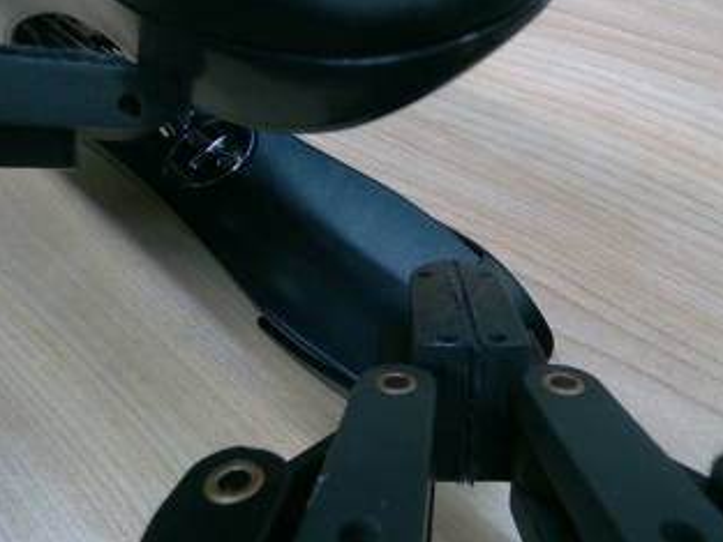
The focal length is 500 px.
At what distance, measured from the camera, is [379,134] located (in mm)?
164

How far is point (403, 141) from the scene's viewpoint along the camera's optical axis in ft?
0.53

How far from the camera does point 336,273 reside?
12.4 centimetres

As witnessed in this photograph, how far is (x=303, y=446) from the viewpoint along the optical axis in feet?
0.39

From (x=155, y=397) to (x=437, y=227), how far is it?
0.08 meters

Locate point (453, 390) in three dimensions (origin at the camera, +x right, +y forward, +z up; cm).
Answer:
(1.1, 6.1, -1.5)

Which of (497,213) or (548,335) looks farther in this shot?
(497,213)

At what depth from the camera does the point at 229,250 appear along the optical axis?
0.13 m

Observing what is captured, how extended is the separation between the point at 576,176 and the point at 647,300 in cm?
4.3

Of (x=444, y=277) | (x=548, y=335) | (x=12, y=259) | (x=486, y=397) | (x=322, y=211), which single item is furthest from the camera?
(x=12, y=259)

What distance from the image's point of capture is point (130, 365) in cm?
13.7

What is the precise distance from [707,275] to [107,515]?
0.519 ft

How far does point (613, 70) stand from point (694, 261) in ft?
0.25

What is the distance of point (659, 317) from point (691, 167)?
0.172 ft

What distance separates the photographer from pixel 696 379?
111 millimetres

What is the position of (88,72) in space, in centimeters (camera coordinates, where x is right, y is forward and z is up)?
(-3.4, 6.7, 2.5)

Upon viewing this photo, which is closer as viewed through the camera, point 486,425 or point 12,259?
point 486,425

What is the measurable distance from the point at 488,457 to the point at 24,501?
0.12 metres

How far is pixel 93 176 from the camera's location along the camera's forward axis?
0.17 meters

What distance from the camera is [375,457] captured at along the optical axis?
4.3 centimetres

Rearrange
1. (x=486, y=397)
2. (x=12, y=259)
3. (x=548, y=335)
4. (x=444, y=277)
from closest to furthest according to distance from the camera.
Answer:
(x=486, y=397)
(x=444, y=277)
(x=548, y=335)
(x=12, y=259)

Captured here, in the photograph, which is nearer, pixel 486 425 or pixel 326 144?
pixel 486 425

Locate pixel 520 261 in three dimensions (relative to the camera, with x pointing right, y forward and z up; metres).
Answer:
(0.044, 0.134, 0.003)
